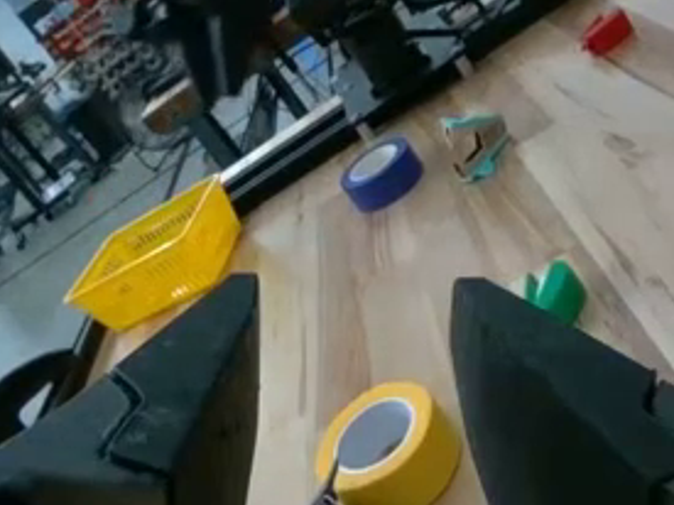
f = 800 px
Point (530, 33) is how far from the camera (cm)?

69.9 centimetres or so.

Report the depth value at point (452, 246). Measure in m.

The depth is 0.502 metres.

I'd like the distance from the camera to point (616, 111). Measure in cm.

Somewhere near 50.5 centimetres.

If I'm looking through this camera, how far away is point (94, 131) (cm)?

Its depth is about 438.1 centimetres.

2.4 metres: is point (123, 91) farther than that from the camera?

yes

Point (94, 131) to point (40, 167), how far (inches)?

About 14.3 inches, straight-line.

